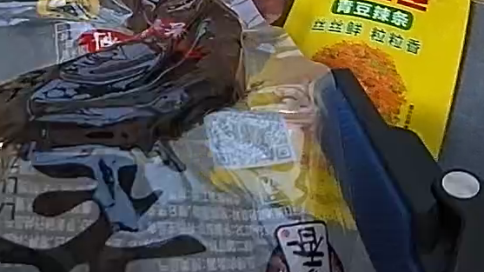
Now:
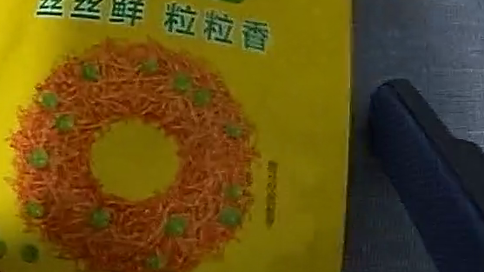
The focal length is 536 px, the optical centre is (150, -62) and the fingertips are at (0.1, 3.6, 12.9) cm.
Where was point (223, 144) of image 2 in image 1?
[389, 93]
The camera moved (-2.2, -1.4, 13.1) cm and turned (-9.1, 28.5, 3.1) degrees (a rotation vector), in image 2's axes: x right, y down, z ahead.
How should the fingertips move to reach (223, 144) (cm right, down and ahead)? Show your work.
Match in image 1: (389, 93)
Lens distortion: too large to triangulate
Depth: about 9.5 cm
Right of the camera: about 1.4 cm
Down from the camera: about 3.9 cm
From the fingertips = (right, down, depth) - fingertips = (1.4, 3.9, 9.5) - (0.1, 3.6, 12.9) = (1.3, 0.3, -3.4) cm
Between the fingers? maybe
